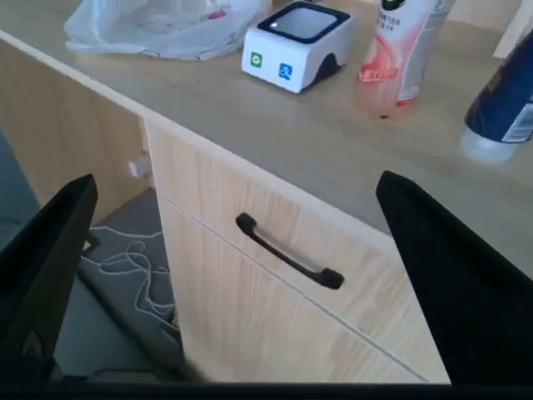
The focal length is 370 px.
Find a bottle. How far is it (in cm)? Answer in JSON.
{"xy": [410, 20], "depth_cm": 32.6}
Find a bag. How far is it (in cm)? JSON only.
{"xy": [139, 29], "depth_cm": 60.8}
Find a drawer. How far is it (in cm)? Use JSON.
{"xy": [260, 337], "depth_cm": 61.9}
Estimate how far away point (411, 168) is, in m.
0.35
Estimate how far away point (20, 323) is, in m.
0.07
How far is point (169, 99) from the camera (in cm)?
46.1
